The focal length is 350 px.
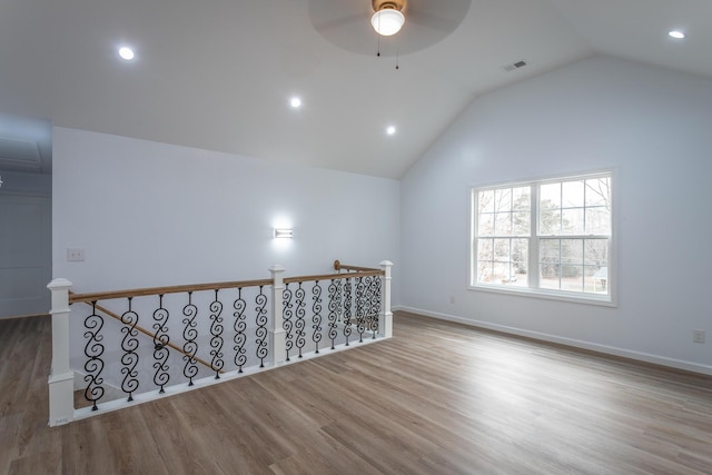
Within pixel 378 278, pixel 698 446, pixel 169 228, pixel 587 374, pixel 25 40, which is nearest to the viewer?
pixel 698 446

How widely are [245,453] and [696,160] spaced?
16.5 feet

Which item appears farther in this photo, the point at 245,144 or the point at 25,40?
the point at 245,144

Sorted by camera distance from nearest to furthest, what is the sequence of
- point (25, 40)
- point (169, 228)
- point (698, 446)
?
1. point (698, 446)
2. point (25, 40)
3. point (169, 228)

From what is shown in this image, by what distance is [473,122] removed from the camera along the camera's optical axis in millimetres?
5594

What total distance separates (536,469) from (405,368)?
1.72 m

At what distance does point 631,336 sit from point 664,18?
129 inches

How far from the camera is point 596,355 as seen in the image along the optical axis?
13.7 feet

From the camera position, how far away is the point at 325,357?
4047 mm

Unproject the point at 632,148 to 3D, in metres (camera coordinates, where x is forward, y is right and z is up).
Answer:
(4.05, 3.22, 1.04)

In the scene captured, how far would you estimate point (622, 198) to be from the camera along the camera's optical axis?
4.12 m

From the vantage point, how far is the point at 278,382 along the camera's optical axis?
132 inches

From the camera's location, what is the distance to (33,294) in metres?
6.58

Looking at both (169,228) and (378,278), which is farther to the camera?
(378,278)

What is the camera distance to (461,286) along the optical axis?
18.9 feet

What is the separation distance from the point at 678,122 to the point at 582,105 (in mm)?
1010

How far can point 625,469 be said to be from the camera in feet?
6.93

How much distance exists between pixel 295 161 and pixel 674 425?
5.06m

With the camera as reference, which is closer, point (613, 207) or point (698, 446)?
point (698, 446)

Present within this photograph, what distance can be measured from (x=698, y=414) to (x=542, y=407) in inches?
47.9

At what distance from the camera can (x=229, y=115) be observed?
14.0 ft

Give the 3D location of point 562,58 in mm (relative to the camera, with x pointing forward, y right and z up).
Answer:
(4371, 2591, 2249)

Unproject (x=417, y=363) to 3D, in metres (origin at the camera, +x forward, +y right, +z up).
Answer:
(3.90, 0.69, -1.41)
